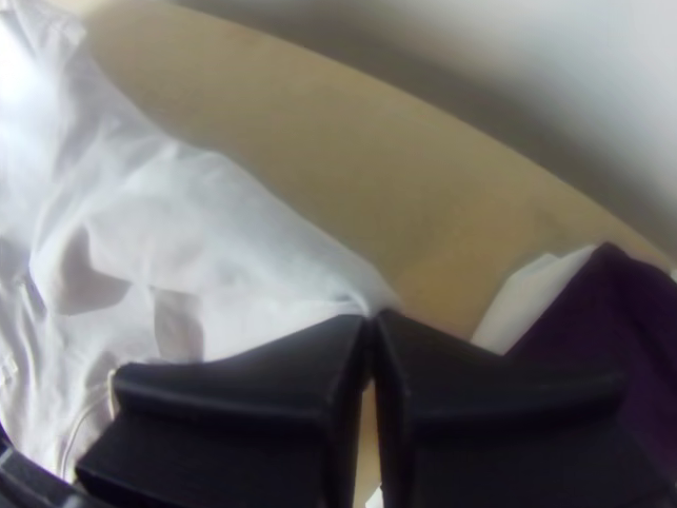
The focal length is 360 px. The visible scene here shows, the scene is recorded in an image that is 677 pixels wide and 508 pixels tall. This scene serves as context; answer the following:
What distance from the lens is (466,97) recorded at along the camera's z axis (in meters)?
0.456

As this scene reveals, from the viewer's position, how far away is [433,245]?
0.220 metres

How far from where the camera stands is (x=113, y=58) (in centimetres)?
28.7

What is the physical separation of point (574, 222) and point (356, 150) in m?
0.168

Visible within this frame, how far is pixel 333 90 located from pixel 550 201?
18.5cm

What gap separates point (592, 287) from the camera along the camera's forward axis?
0.165 meters

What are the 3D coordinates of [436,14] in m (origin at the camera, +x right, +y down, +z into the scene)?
(0.115, -0.292, 0.360)

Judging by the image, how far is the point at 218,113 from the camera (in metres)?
0.256

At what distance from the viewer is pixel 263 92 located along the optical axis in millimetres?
261

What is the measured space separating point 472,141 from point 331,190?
4.35 inches

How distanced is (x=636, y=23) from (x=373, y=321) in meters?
0.384

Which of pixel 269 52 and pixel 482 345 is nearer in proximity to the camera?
pixel 482 345

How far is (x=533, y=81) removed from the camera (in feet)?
1.183

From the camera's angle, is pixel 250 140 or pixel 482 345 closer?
pixel 482 345

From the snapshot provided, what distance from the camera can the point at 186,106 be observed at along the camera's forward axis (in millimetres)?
260

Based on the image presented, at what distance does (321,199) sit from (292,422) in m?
0.199

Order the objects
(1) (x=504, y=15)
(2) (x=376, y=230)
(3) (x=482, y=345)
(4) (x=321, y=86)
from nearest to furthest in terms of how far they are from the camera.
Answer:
(3) (x=482, y=345) < (2) (x=376, y=230) < (4) (x=321, y=86) < (1) (x=504, y=15)

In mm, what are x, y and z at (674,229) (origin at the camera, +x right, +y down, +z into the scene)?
(508, -23, 373)

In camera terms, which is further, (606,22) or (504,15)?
(504,15)

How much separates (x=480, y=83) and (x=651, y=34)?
24.6 centimetres

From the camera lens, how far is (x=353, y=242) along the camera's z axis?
222mm

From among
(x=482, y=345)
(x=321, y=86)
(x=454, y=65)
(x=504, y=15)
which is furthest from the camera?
(x=454, y=65)

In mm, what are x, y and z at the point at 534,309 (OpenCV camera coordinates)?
(107, 33, 178)
